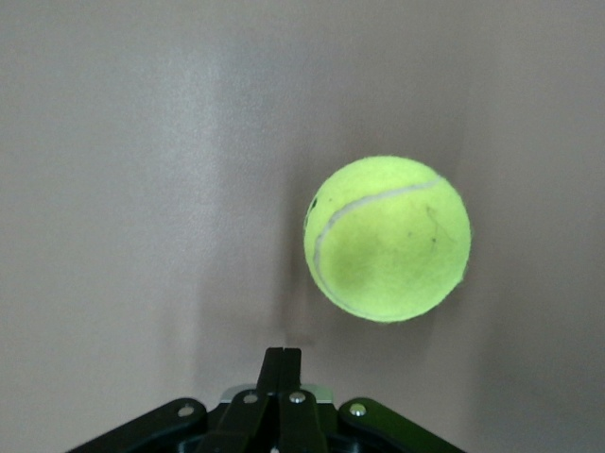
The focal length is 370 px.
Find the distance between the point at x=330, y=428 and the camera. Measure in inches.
around 4.2 inches

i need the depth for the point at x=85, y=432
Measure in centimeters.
around 16.0 centimeters

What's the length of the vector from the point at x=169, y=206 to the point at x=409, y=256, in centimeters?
around 9.7 centimeters

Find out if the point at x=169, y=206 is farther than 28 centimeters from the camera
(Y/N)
N

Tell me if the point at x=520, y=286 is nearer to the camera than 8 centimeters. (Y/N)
N

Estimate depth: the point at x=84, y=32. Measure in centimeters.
around 13.9 centimeters

